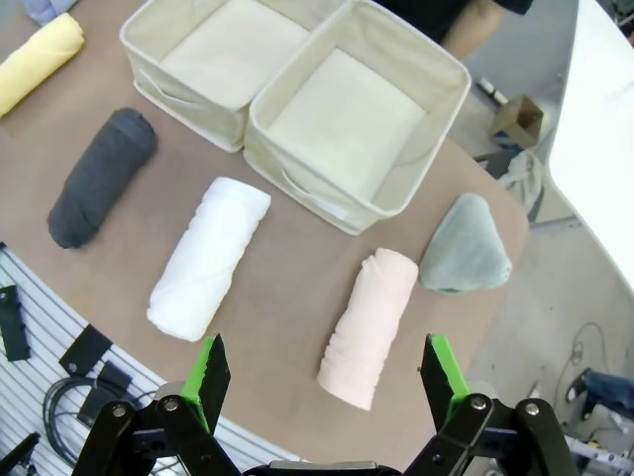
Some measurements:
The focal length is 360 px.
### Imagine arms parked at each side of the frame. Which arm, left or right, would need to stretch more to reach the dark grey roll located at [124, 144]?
right

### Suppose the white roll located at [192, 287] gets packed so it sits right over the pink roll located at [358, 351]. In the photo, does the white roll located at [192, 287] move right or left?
right

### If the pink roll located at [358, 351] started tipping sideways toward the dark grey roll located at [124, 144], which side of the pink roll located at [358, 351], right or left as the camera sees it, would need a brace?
left

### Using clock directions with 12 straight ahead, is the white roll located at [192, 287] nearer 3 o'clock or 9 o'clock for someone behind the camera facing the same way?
9 o'clock

